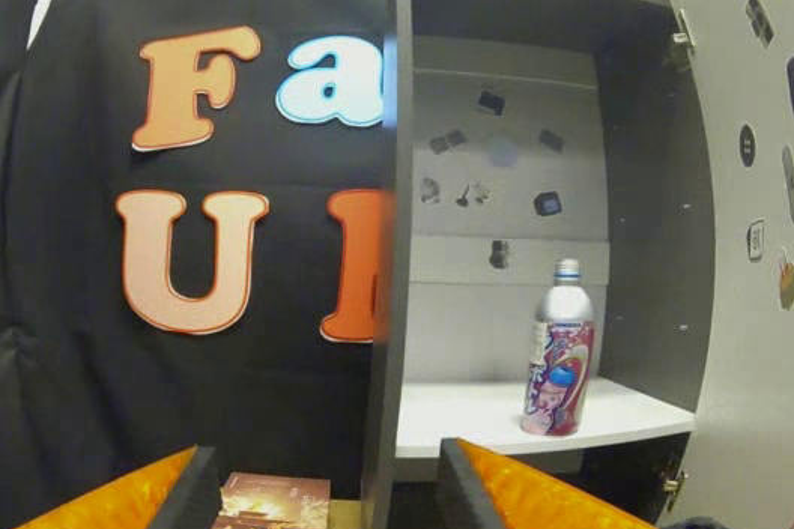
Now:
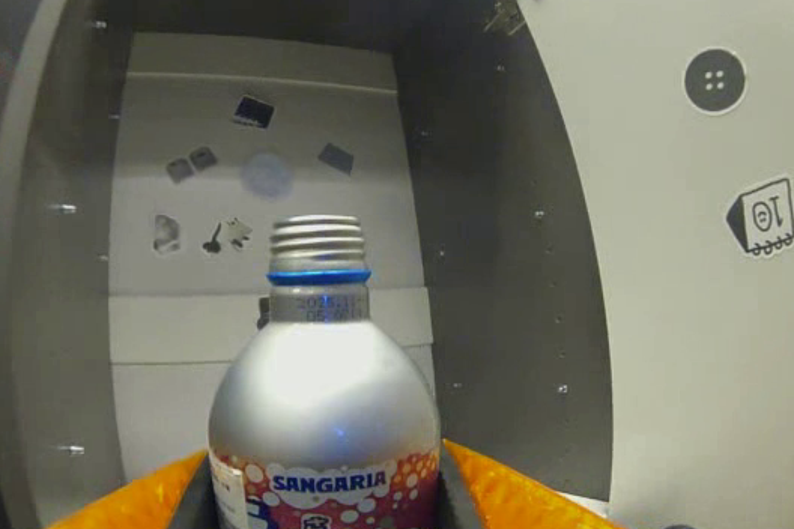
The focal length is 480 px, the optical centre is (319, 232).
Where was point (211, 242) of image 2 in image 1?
[461, 199]
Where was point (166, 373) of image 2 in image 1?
[426, 289]
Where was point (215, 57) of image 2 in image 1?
[464, 58]
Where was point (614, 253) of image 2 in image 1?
[718, 239]
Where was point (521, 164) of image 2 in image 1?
[677, 169]
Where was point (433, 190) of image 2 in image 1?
[620, 171]
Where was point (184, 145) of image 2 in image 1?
[442, 126]
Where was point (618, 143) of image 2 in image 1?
[730, 170]
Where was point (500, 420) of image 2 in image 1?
[642, 345]
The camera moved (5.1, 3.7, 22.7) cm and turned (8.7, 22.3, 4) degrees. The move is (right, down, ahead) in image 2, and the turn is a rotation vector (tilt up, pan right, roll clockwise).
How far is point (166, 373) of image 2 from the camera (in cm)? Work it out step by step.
In image 1: (426, 289)
Lens distortion: too large to triangulate
Estimated depth ~ 42.0 cm
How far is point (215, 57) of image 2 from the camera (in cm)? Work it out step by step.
In image 1: (464, 58)
Lens distortion: too large to triangulate
Estimated depth ~ 55.5 cm
